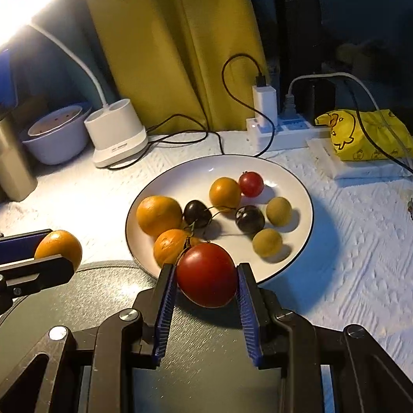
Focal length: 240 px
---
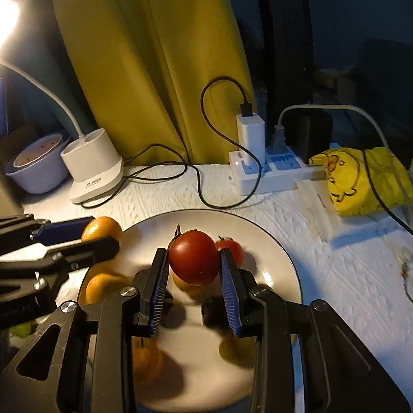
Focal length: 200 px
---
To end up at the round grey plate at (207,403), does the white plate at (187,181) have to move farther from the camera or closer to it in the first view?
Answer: Closer
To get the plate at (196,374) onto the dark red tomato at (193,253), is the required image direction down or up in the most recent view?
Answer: Up
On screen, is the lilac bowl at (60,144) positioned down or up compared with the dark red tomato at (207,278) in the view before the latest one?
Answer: Up
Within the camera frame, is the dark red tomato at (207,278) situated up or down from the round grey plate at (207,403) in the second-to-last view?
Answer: Up
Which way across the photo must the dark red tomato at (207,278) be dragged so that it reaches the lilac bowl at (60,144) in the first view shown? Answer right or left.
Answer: Left
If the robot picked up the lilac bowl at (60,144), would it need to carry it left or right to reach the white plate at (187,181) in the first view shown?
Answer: Right
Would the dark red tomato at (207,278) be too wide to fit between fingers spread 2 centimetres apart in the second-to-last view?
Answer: Yes
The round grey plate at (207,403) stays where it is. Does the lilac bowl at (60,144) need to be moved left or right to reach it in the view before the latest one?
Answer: Right
